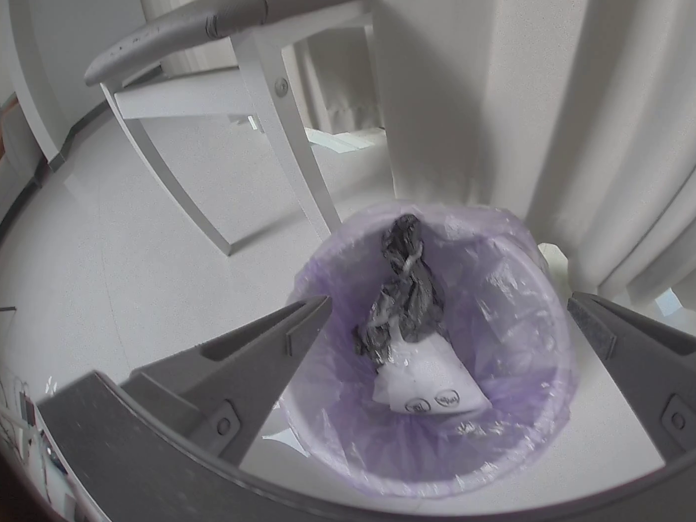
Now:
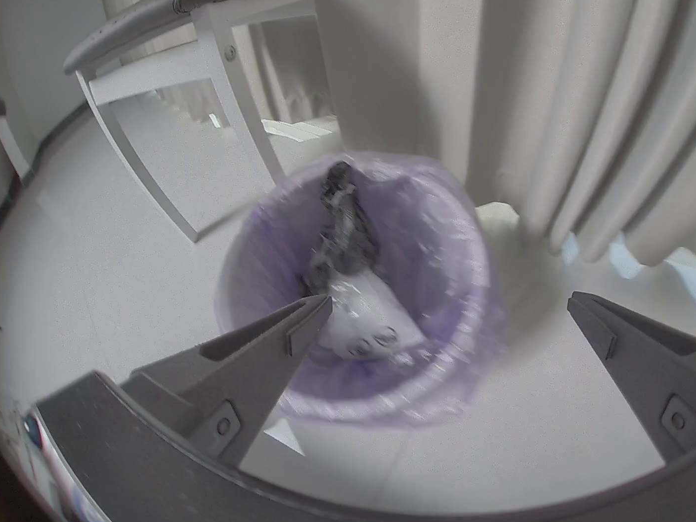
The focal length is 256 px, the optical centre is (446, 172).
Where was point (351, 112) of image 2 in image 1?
[404, 138]
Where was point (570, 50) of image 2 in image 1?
[663, 104]
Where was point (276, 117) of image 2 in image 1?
[316, 126]
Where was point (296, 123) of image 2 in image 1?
[337, 134]
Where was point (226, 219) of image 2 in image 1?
[262, 233]
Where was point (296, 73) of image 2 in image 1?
[340, 84]
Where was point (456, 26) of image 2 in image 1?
[542, 65]
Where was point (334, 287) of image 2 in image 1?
[395, 348]
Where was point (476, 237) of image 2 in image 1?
[560, 315]
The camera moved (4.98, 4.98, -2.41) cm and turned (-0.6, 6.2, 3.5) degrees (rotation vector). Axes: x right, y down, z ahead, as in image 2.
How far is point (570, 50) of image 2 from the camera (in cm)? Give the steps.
Same point in image 1: (663, 104)
Lens distortion: too large to triangulate
Estimated depth ≈ 24.0 cm
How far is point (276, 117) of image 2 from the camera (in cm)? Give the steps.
Same point in image 1: (316, 126)
Lens distortion: too large to triangulate
Estimated depth ≈ 67.4 cm
